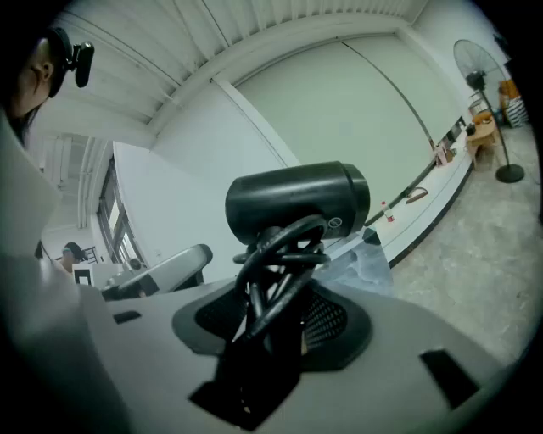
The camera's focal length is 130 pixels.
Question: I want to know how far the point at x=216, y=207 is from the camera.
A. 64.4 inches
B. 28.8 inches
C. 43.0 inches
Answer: C. 43.0 inches

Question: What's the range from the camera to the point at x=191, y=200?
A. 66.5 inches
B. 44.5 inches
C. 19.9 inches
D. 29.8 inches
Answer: B. 44.5 inches

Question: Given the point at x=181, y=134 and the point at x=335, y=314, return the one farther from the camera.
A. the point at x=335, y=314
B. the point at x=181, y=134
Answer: B. the point at x=181, y=134

